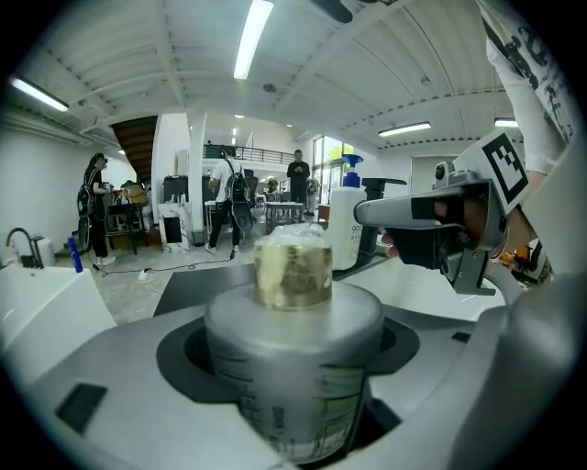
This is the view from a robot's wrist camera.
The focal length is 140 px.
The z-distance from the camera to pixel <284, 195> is 3711 millimetres.
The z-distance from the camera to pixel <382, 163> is 4536 millimetres.
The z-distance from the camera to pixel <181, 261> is 1895 millimetres.
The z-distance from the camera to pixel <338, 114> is 2707 millimetres.
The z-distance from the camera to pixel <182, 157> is 3081 millimetres.
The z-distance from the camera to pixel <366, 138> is 3794 millimetres.
